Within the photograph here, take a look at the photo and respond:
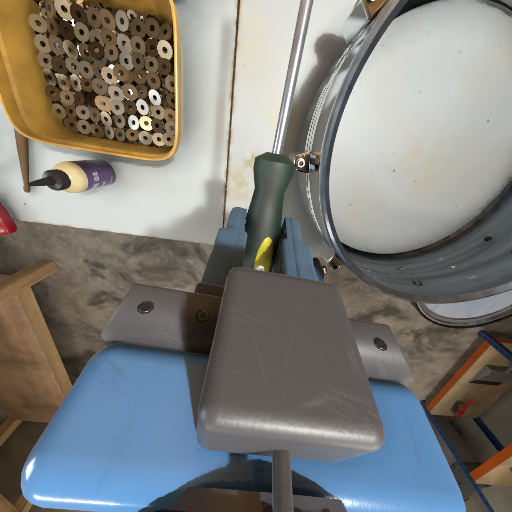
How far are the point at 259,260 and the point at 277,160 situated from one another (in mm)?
63

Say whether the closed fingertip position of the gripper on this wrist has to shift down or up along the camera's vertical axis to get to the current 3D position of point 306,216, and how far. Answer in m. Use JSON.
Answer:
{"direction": "up", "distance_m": 0.049}

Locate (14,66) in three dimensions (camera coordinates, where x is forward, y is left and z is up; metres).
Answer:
(0.243, 0.277, 0.217)

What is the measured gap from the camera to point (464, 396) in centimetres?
170.7

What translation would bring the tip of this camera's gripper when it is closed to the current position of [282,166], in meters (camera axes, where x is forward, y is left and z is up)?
(-0.036, -0.011, 0.031)

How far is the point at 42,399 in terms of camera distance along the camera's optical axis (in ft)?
5.02

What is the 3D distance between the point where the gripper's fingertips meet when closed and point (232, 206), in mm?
224

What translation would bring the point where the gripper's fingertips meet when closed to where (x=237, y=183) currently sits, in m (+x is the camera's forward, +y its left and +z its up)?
(0.192, 0.035, 0.099)

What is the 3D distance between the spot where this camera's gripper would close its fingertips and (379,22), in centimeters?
18.2

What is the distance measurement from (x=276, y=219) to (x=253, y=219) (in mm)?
15

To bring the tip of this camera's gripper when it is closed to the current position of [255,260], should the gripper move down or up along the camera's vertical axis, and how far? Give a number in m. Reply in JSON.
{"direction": "down", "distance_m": 0.023}

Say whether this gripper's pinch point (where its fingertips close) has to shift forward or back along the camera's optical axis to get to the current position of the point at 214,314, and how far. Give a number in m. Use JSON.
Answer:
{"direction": "back", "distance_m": 0.088}

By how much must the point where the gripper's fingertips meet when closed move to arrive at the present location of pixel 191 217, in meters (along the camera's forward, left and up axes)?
(0.219, 0.119, 0.048)

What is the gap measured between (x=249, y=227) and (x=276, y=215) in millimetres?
19

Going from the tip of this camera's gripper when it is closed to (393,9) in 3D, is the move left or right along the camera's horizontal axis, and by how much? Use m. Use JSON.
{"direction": "right", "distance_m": 0.098}

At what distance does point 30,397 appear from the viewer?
1519 millimetres

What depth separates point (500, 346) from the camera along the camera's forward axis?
1386mm

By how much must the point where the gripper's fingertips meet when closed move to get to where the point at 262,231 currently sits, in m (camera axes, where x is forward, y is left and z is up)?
(-0.019, 0.000, -0.004)

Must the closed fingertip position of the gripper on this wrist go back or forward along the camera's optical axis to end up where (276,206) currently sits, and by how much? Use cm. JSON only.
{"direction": "back", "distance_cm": 2.3}

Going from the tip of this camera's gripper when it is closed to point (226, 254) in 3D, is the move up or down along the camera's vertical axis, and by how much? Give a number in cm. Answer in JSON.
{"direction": "down", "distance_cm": 1.9}
